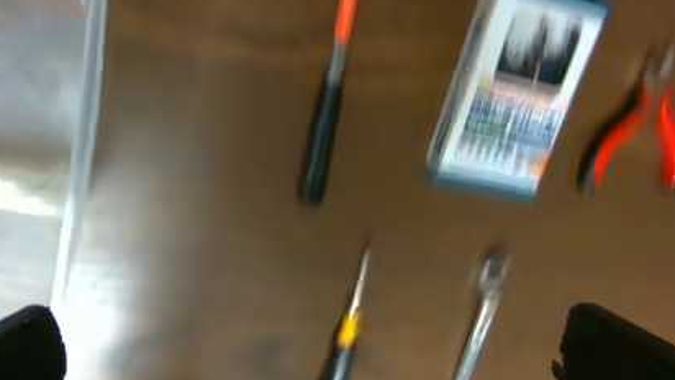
[request] Which is the shorter reach from the fingertips, the blue-and-white box at [516, 74] or the metal wrench at [474, 343]? Tell me briefly.
[reply] The blue-and-white box, it's closer.
[request] Is the hammer at [338, 56] still farther away than 40 cm along the line the tool tip is pointing?
[reply] No
[request] Work out how far left or right the yellow-banded screwdriver at [343, 343] is from the claw. No need to be exact. Tell me briefly.
[reply] Maybe 3 cm right.
[request] Camera view: the hammer at [338, 56] left or right of the gripper? Tell me briefly.
[reply] Easy: right.
[request] what's the forward distance to the yellow-banded screwdriver at [343, 343] from the fingertips along the gripper's axis
No need to be exact. Tell me briefly.
[reply] About 21 cm along the axis.
